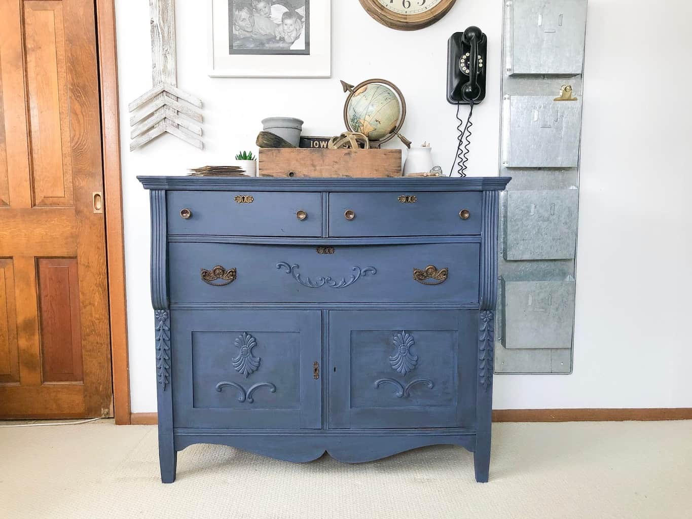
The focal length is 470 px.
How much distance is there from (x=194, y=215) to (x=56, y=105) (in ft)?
3.57

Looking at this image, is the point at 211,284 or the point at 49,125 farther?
the point at 49,125

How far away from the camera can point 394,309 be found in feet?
5.49

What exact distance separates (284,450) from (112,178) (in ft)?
4.59

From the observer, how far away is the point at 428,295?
167cm

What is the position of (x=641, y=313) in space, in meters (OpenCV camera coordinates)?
(1.42, 0.26, 2.26)

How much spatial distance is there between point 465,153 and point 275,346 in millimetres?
1227

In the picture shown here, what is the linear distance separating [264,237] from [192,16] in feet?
3.78

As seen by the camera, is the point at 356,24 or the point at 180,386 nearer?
the point at 180,386

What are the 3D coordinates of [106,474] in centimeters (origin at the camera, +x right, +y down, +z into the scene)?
(-92, 83, 181)

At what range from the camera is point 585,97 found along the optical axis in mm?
2146

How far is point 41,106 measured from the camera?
2135 mm

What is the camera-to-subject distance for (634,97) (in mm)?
2152

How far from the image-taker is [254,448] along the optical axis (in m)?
1.71

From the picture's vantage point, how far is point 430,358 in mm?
1699

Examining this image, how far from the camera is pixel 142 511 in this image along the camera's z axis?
5.24ft

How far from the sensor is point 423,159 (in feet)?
6.37

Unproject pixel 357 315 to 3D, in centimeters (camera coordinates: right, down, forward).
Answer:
(4, 20, 167)

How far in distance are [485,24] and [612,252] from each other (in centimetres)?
121

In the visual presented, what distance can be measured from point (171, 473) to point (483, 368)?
3.99 ft
